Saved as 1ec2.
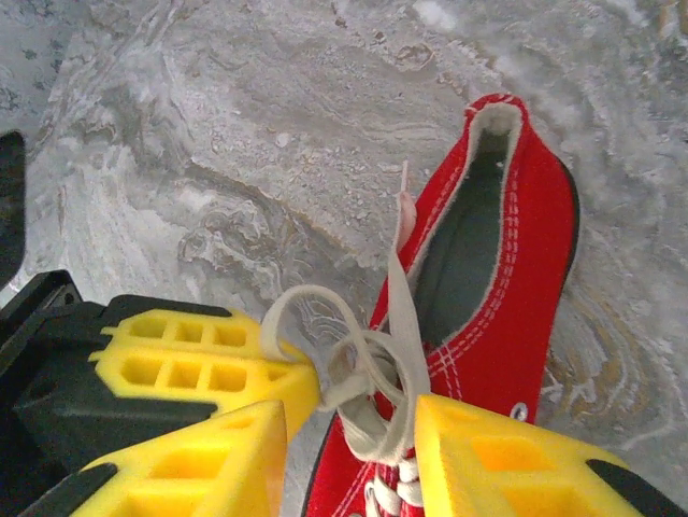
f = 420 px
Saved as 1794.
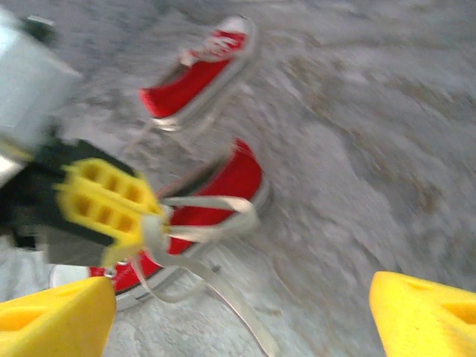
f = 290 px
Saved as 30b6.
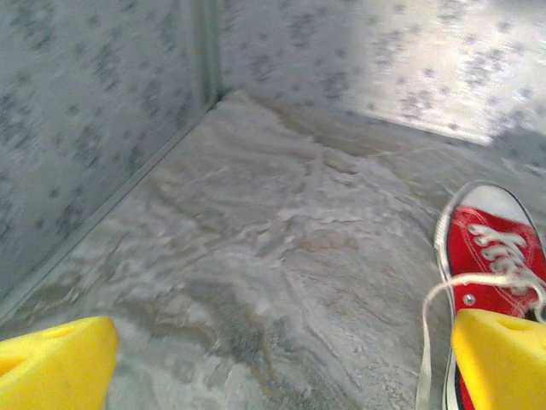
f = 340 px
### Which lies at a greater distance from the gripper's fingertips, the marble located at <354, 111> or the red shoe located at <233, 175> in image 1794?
marble

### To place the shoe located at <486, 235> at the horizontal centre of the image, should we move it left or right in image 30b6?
left

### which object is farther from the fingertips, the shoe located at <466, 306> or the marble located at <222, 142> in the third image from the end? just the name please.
marble

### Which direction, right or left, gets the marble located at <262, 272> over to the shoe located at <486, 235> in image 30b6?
right

